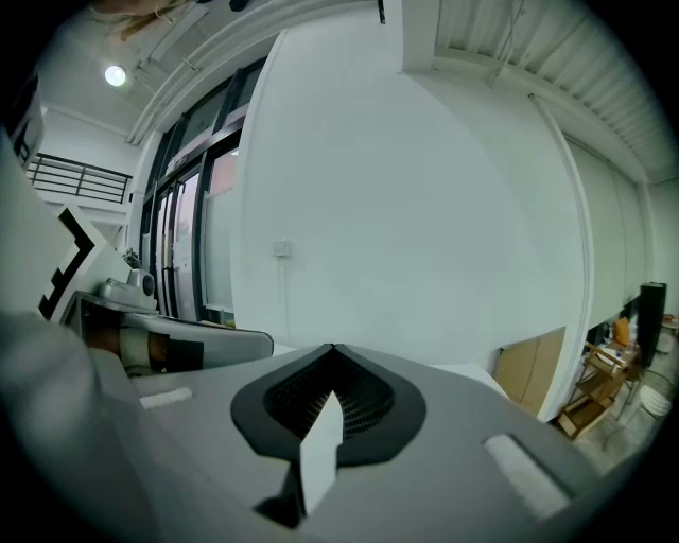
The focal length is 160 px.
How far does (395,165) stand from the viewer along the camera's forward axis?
0.606m

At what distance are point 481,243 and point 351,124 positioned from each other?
0.816 m

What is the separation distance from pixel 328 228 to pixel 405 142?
0.539 meters

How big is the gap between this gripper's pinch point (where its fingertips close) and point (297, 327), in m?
0.708

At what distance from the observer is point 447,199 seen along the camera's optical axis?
1.845 feet

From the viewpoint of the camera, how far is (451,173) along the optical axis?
21.58 inches

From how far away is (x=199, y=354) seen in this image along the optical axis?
0.222 feet

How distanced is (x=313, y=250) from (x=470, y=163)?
0.828 m

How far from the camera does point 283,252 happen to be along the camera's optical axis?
2.427 feet

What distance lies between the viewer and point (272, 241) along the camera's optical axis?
765 mm

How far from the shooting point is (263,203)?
770 mm

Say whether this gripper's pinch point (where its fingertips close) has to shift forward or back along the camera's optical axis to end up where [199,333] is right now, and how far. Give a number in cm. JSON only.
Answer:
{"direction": "back", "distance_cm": 3.7}

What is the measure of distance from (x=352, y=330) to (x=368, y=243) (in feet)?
1.258

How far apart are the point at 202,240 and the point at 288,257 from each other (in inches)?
51.00

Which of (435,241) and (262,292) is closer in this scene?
(435,241)

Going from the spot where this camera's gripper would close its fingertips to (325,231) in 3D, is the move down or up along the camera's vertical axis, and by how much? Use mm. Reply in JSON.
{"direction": "up", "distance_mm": 218}

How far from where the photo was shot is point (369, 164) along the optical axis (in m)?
0.632

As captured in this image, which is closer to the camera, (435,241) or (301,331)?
(435,241)

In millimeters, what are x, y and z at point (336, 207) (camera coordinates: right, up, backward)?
(-11, 271, -677)

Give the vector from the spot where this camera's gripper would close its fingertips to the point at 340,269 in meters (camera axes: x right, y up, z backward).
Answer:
(0.010, 0.049, -0.579)

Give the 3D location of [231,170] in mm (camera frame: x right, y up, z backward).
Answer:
(-1061, 977, -1260)

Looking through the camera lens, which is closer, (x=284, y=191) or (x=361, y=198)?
(x=361, y=198)

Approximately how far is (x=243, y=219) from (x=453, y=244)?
3.418ft

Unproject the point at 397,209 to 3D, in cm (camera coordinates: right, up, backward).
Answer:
(23.9, 24.5, -61.6)

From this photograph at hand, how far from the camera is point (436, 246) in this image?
58.4 centimetres
